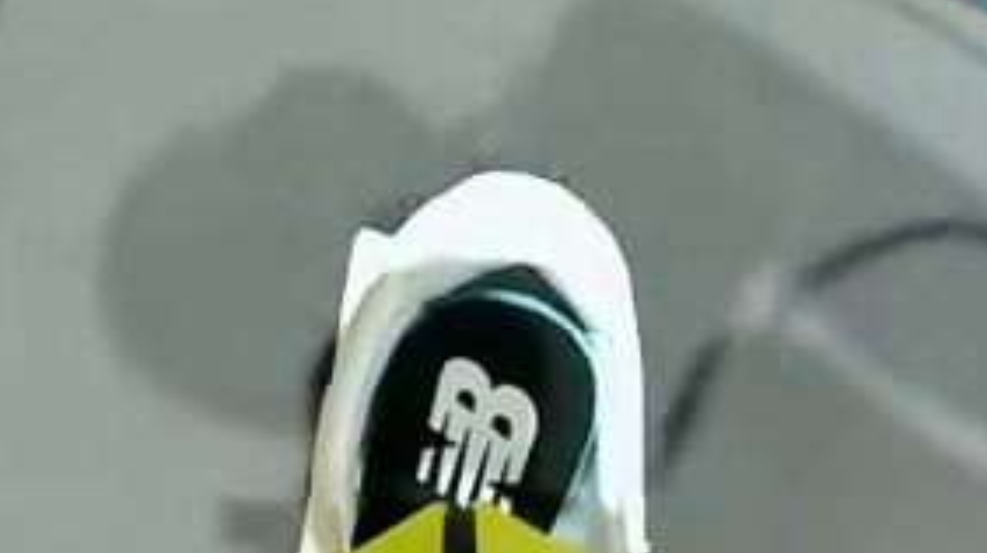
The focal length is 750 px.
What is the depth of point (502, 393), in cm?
18.9
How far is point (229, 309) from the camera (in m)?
0.259
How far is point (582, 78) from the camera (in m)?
0.280
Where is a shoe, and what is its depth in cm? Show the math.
Pixel: (488, 323)
Endpoints: (329, 377), (637, 370)
Size in pixels = sqrt((637 - 329)^2 + (377 - 370)^2) = 308 px
Actual size: about 7.7 cm
Distance from the camera = focal length * actual size / size in pixels = 750 * 7.7 / 308 = 18.8 cm
